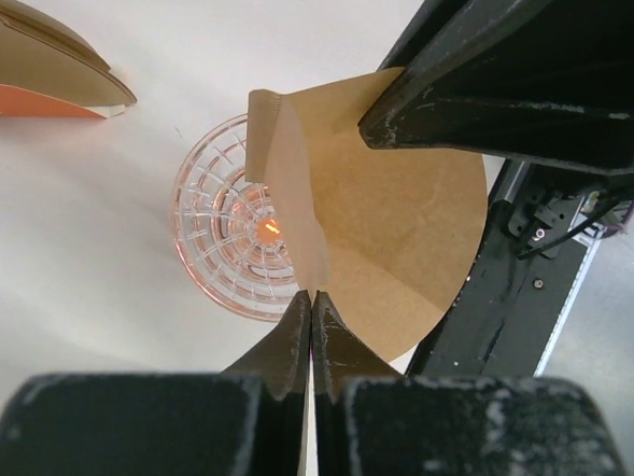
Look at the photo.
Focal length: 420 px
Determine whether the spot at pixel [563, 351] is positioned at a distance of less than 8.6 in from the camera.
No

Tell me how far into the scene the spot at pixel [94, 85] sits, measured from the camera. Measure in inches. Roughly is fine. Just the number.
14

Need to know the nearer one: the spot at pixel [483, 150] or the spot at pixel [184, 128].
spot at pixel [483, 150]

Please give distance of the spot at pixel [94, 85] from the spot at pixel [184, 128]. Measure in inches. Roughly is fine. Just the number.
3

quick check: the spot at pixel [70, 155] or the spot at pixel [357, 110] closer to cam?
spot at pixel [357, 110]

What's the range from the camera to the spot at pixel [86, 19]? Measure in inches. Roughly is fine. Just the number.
16

